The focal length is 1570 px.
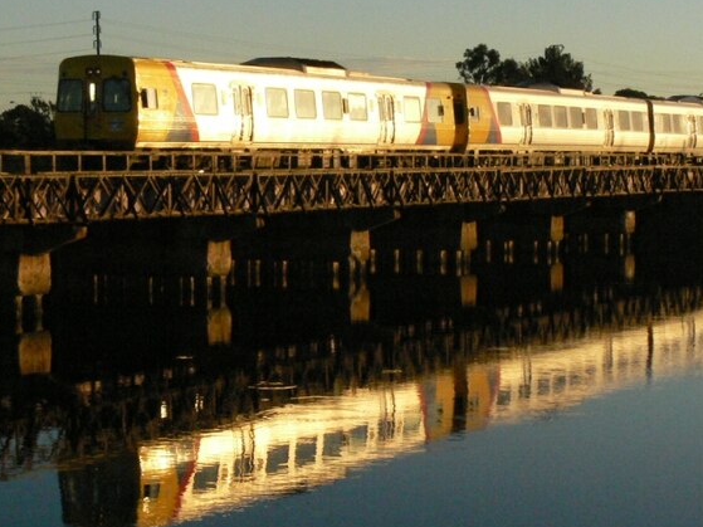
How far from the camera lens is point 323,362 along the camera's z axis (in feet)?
120

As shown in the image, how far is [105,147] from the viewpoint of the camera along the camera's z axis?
45.1 metres

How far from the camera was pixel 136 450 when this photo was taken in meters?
26.3

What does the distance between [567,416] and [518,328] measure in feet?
44.1

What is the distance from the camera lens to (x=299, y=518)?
2208 cm

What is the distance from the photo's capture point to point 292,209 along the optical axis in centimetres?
4983

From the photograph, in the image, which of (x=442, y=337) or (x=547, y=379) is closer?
(x=547, y=379)

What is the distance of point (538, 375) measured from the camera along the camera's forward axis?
115 ft

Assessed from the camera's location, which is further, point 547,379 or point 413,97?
point 413,97

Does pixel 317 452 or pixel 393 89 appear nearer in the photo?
pixel 317 452

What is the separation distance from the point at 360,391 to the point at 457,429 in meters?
4.21

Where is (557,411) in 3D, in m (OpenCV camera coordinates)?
(4.03, 2.90, 30.61)

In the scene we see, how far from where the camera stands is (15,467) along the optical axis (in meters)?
25.3

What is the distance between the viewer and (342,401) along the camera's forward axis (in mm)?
31333

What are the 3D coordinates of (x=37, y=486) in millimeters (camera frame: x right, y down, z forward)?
(-4798, 3397, 24009)

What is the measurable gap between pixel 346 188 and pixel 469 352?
15.3 metres

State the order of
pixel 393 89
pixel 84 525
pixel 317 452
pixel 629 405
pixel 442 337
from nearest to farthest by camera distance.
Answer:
pixel 84 525, pixel 317 452, pixel 629 405, pixel 442 337, pixel 393 89

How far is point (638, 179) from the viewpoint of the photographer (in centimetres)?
7404

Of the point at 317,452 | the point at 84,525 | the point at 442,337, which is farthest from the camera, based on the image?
the point at 442,337

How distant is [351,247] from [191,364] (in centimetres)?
1937

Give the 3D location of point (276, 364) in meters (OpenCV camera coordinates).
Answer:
(-1.75, 2.33, 36.30)

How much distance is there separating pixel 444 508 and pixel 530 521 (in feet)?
4.26

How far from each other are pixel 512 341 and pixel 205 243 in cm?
1150
